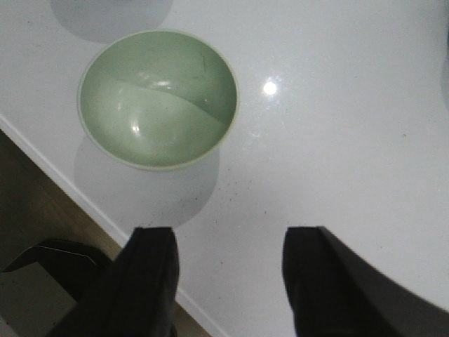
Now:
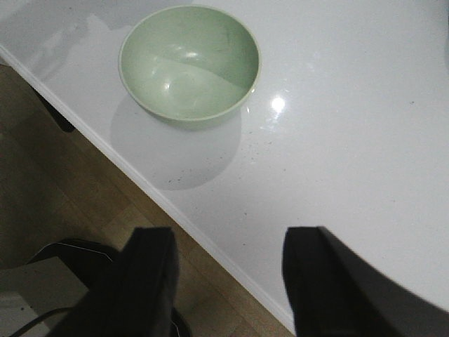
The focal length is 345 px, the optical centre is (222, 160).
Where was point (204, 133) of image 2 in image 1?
[178, 169]
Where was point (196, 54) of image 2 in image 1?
[170, 81]
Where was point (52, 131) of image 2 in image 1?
hidden
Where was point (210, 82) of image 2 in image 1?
[186, 112]
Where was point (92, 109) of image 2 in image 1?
[53, 142]
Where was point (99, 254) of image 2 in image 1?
[82, 257]
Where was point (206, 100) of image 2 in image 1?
[181, 132]
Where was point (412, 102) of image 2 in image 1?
[405, 134]
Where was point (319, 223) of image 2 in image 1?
hidden
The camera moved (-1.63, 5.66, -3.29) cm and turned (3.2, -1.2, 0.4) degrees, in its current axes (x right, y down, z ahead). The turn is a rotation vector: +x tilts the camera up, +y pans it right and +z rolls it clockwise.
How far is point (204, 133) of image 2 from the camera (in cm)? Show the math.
In image 1: (178, 169)
Lens distortion: small
Without the rotation = (178, 169) rotated by (-3.2, 1.2, -0.4) degrees = (185, 189)
Disparity in y = 189 - 133 = 56 px
Pixels from centre = 189 - 160 = 29 px
Depth = (focal length * move down - pixels from centre * move ahead) / disparity = (345 * 5.66 - 29 * (-3.29)) / 56 = (1952.7 - (-95.41)) / 56 = 2048.11 / 56 = 36.6 cm
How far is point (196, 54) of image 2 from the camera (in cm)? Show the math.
In image 1: (170, 81)
Lens distortion: small
Without the rotation = (170, 81) rotated by (-3.2, 1.2, -0.4) degrees = (177, 102)
Disparity in y = 102 - 54 = 48 px
Pixels from centre = 102 - 160 = -58 px
Depth = (focal length * move down - pixels from centre * move ahead) / disparity = (345 * 5.66 - (-58) * (-3.29)) / 48 = (1952.7 - 190.82) / 48 = 1761.88 / 48 = 36.7 cm
